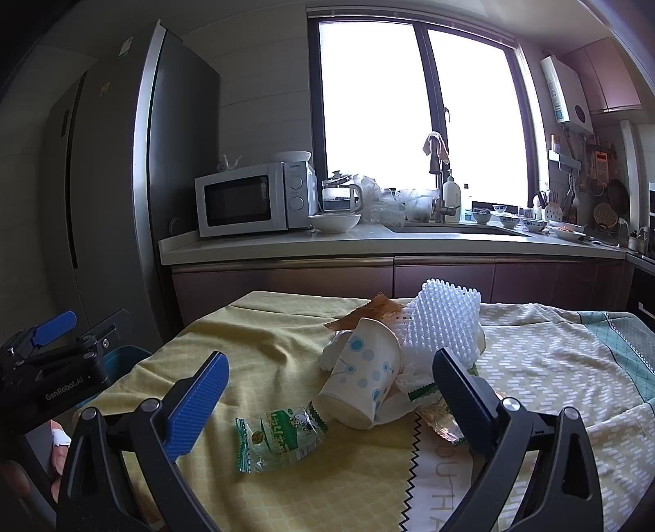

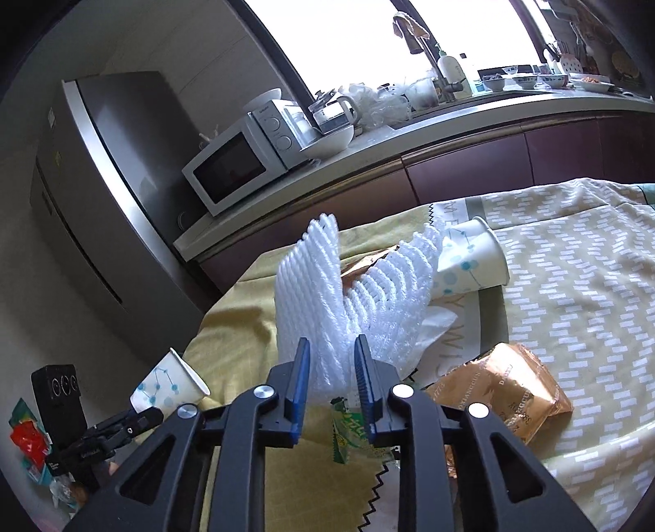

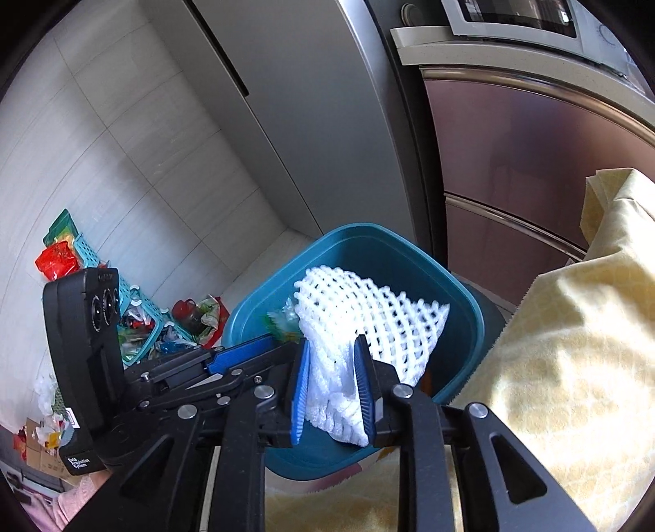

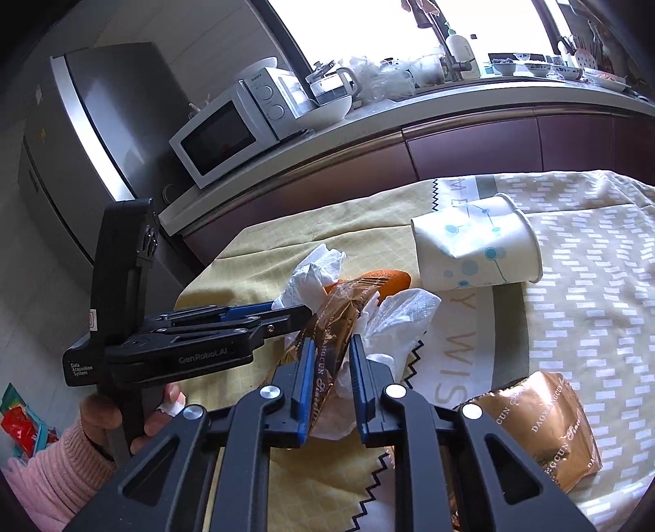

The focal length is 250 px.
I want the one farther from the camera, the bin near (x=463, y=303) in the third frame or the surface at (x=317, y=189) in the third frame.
The surface at (x=317, y=189) in the third frame.
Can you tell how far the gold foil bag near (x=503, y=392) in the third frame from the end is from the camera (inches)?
4 in.
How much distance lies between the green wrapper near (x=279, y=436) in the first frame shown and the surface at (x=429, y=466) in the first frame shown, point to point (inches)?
5 in.
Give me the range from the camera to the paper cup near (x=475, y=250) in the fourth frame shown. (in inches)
5 in.
